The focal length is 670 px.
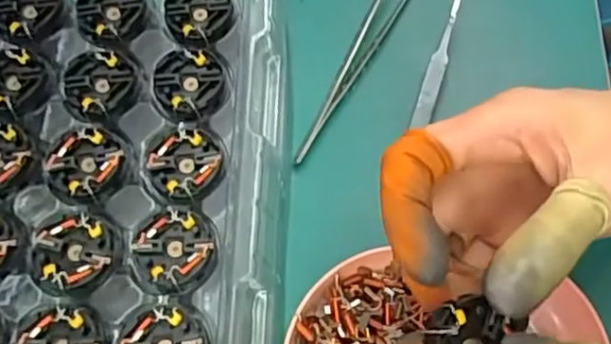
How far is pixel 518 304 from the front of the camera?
0.641ft

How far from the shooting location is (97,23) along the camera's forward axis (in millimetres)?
318

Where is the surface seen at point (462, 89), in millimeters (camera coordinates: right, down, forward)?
(83, -43, 343)

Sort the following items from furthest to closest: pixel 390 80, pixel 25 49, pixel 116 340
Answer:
pixel 390 80, pixel 25 49, pixel 116 340

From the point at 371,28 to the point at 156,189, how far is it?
0.474ft

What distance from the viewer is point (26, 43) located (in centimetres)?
32.1

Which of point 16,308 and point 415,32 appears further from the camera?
point 415,32

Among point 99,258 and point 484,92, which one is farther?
point 484,92

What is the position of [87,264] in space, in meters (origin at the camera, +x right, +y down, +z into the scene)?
(-0.086, 0.037, 0.273)

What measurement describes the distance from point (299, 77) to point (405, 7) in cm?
7.0

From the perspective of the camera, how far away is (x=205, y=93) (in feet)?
0.989

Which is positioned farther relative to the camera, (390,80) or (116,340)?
(390,80)

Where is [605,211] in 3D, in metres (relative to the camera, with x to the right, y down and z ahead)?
(0.093, 0.012, 0.200)

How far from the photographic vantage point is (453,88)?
34.2cm

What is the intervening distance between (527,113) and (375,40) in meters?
0.149

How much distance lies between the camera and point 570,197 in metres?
0.204

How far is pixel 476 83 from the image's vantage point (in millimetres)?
345

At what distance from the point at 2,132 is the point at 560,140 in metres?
0.231

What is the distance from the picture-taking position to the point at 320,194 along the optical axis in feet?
1.114

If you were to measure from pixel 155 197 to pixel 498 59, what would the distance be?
0.630 feet

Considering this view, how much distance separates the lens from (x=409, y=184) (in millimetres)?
210

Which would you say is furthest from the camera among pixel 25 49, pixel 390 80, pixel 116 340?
pixel 390 80

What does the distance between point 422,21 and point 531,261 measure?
0.650 feet
